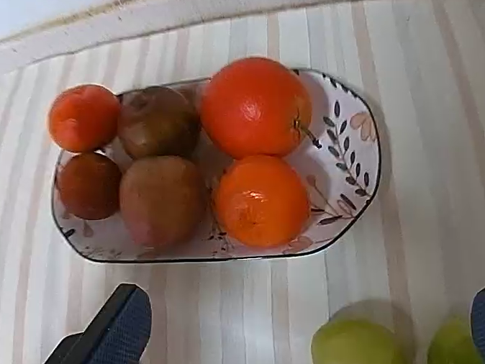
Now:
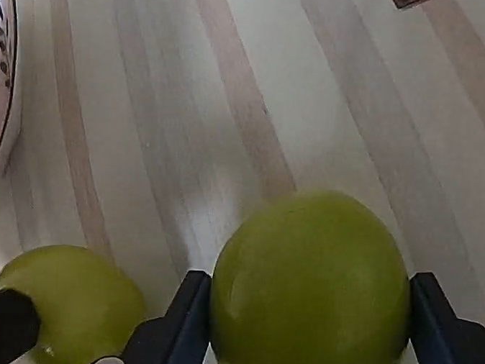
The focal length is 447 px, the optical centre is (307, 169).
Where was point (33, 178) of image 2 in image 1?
[347, 237]
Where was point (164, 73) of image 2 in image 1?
[458, 210]
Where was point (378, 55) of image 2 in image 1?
out of view
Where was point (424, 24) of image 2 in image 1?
out of view
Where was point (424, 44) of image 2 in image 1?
out of view
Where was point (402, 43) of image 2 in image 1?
out of view
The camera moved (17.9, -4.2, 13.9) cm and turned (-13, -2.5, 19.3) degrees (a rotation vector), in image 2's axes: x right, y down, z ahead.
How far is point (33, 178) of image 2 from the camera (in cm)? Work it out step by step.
In image 1: (347, 237)
Lens distortion: too large to triangulate
Estimated depth: about 18.8 cm
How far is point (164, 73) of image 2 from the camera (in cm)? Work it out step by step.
In image 1: (458, 210)
Lens distortion: too large to triangulate
Estimated depth: about 17.5 cm
